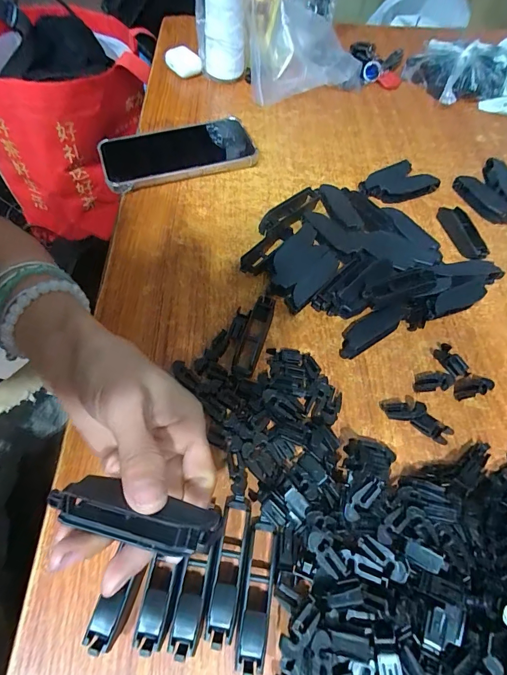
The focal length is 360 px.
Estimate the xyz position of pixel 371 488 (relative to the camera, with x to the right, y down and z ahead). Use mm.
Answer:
(71, 92, 220)

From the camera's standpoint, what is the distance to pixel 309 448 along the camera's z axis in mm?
246

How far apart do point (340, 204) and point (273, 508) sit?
0.29 meters

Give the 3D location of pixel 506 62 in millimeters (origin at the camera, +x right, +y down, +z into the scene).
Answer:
(332, -361, 476)

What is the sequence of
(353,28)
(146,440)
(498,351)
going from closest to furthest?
(146,440)
(498,351)
(353,28)

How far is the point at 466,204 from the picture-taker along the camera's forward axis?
0.40 m

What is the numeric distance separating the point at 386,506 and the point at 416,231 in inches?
10.06

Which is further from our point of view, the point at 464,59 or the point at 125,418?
the point at 464,59

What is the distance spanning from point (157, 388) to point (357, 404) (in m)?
0.16

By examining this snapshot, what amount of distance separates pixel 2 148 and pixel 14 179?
0.07 meters

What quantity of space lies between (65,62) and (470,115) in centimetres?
64.1

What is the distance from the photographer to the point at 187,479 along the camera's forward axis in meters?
0.19

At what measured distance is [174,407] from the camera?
19.5 cm

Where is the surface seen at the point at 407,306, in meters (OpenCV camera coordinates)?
(0.127, -0.026, 0.300)

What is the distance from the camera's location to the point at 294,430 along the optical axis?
0.812ft

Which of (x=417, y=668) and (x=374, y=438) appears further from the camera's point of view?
(x=374, y=438)

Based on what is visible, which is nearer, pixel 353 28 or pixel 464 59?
pixel 464 59

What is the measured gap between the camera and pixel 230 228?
36.5 centimetres

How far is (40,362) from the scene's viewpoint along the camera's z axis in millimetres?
223

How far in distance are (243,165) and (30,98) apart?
0.35 m

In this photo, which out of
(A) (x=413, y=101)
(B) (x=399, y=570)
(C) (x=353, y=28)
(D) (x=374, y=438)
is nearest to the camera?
(B) (x=399, y=570)

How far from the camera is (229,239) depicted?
357 millimetres

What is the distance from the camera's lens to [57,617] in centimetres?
20.5
